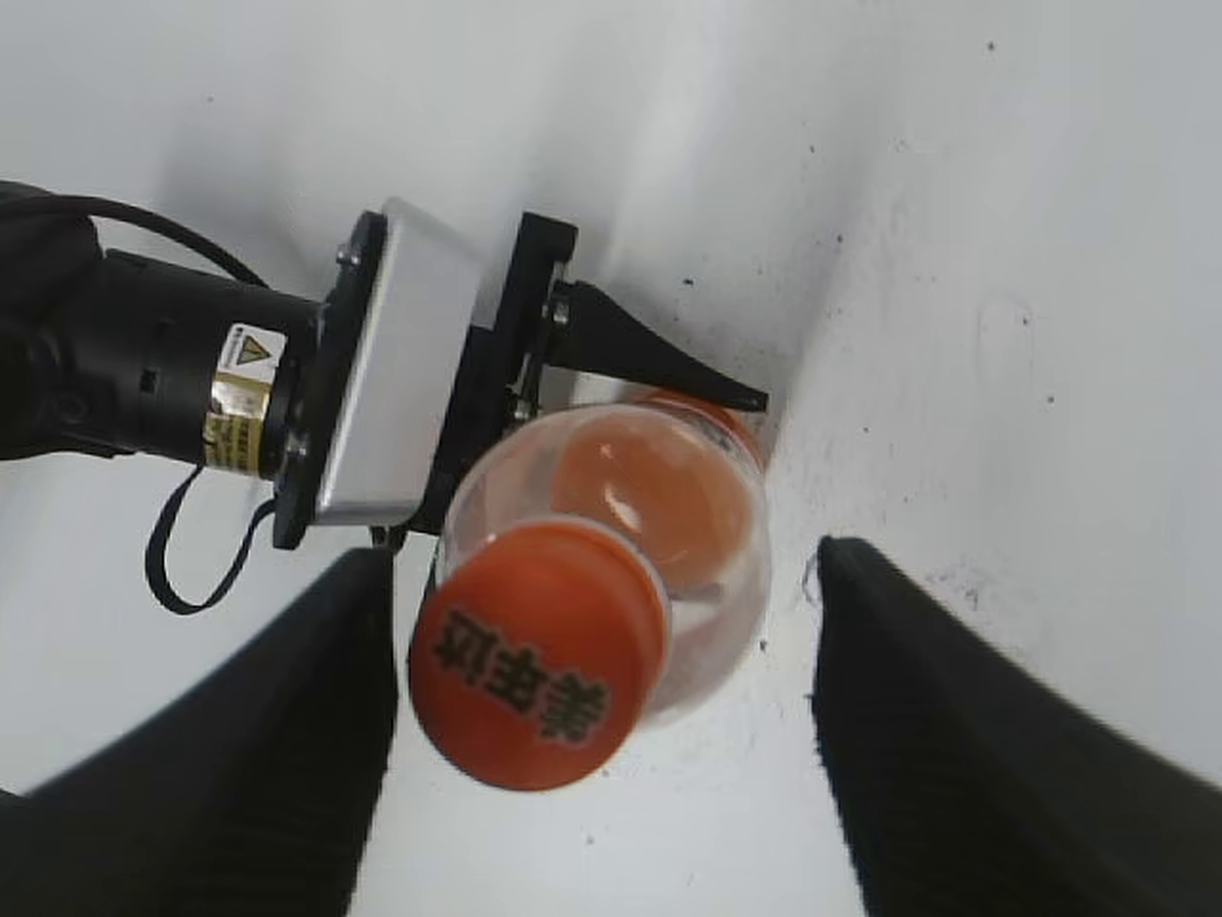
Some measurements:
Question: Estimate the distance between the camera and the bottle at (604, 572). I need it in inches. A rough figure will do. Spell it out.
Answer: Five inches.

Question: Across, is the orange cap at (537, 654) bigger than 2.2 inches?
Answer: No.

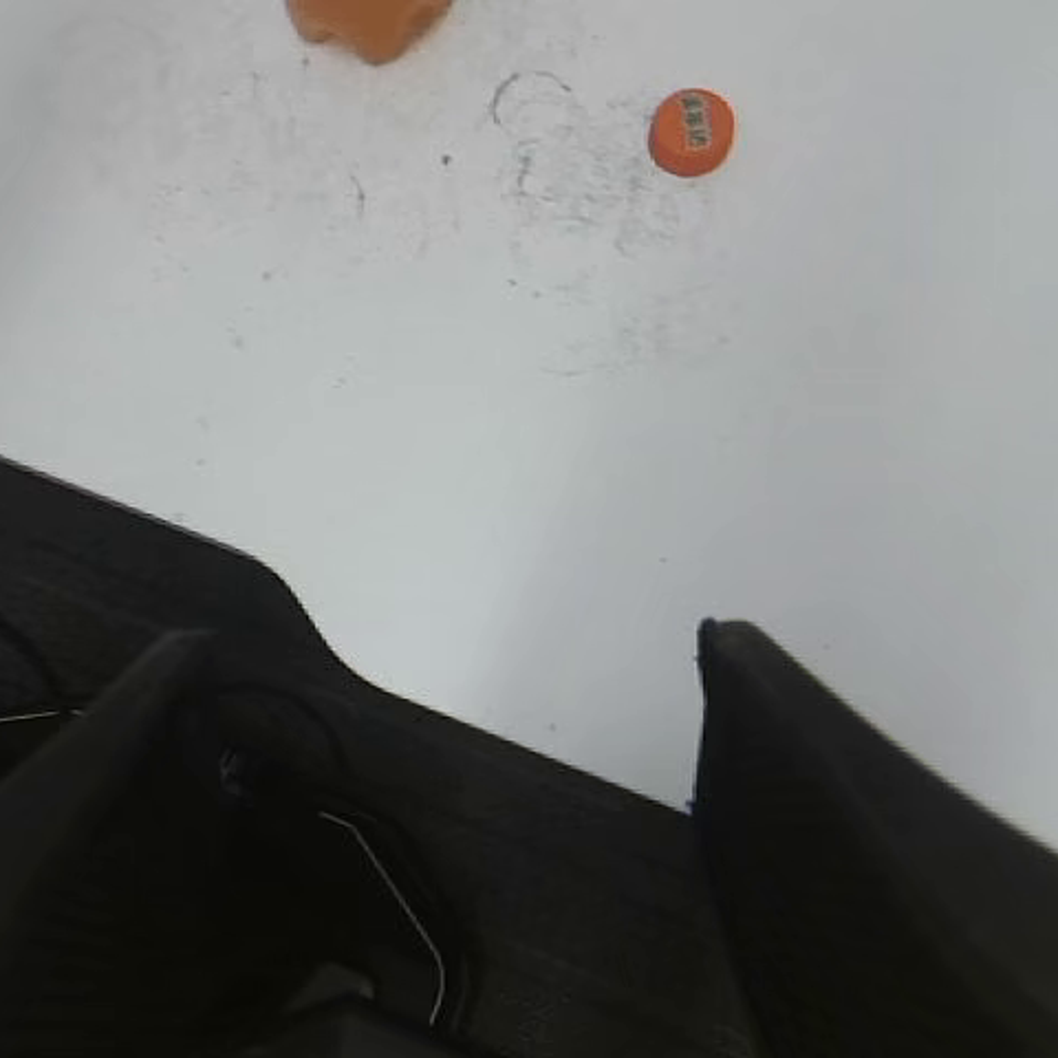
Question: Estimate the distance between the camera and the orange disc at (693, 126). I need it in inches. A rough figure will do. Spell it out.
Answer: Fifteen inches.

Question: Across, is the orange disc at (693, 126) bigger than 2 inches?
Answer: No.

